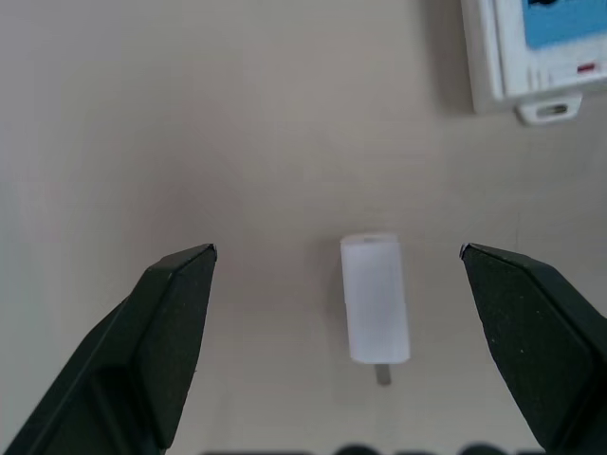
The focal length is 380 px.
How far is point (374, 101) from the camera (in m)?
0.155
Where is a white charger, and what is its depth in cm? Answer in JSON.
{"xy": [376, 299], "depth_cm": 14.5}
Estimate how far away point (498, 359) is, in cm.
8.5
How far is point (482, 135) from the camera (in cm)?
14.7
